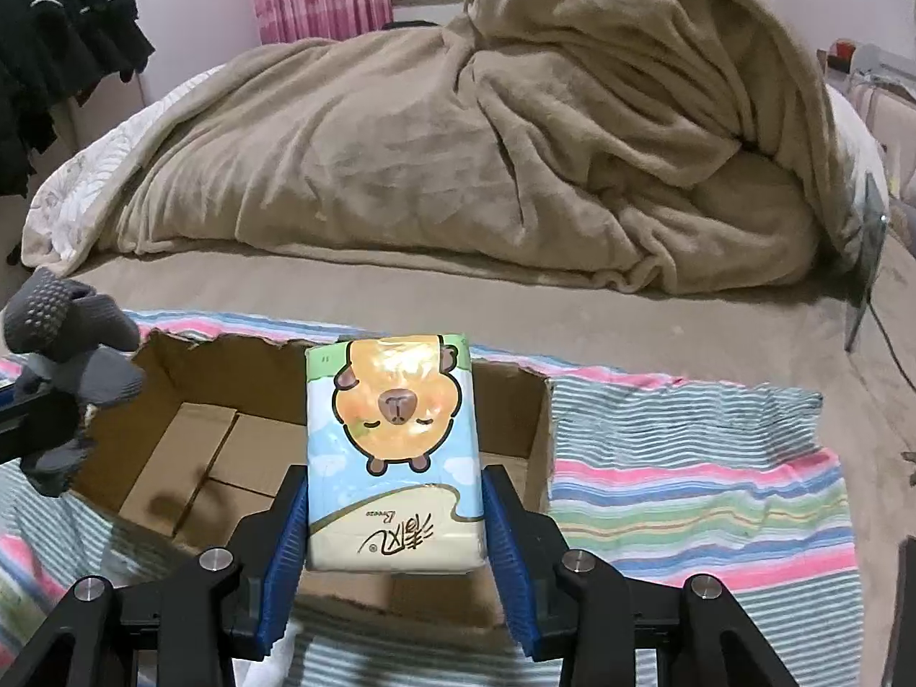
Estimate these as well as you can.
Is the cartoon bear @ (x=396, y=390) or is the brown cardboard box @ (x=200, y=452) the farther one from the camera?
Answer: The brown cardboard box is more distant.
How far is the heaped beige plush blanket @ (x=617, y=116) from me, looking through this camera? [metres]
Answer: Roughly 0.328 m.
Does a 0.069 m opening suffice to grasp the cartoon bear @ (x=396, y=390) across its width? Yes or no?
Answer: Yes
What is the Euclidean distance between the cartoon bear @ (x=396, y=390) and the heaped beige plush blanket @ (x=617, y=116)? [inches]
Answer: About 14.8 in apart.
